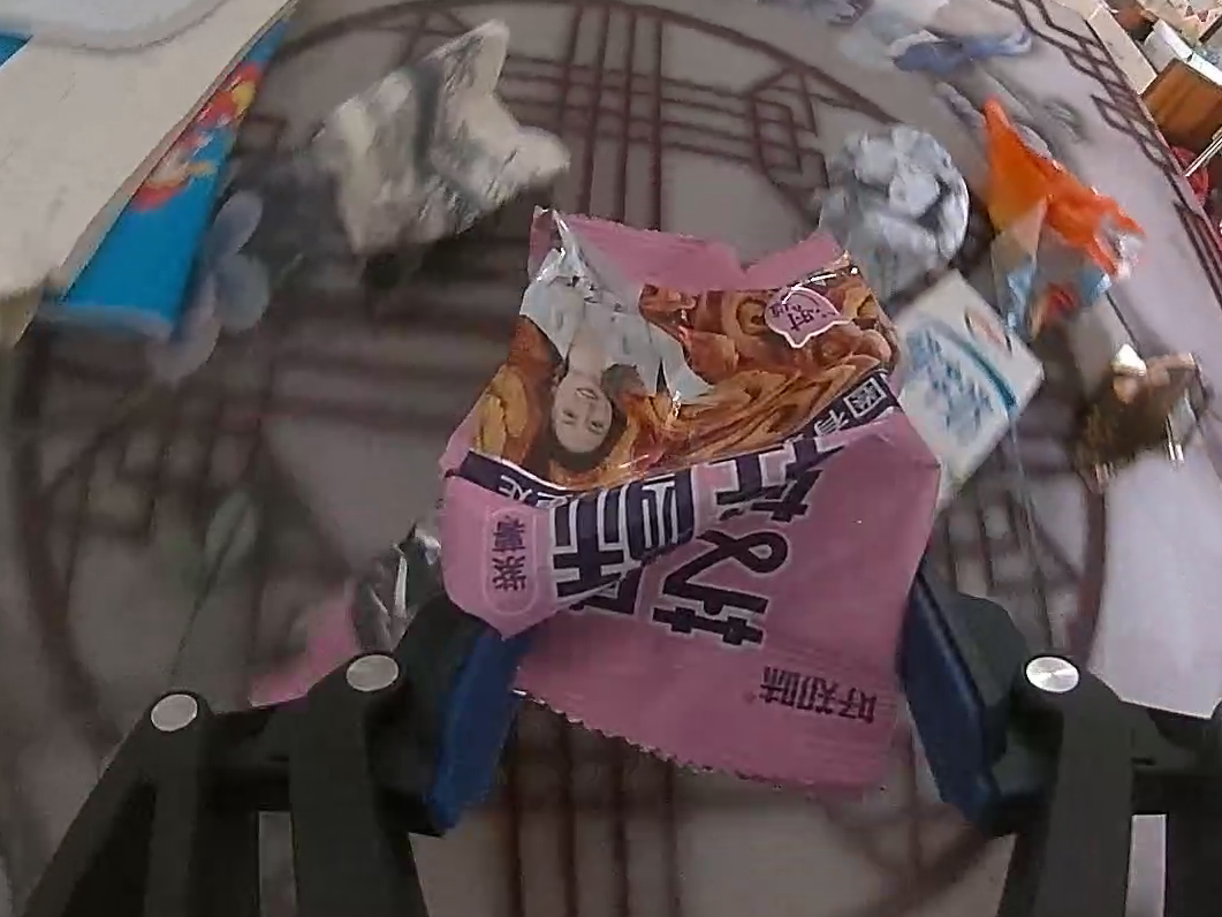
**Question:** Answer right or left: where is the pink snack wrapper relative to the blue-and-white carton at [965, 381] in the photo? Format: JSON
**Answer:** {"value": "left"}

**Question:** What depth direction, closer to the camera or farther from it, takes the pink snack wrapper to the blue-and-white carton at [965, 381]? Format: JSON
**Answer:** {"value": "farther"}

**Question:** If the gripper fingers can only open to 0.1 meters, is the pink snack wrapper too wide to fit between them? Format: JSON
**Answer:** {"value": false}

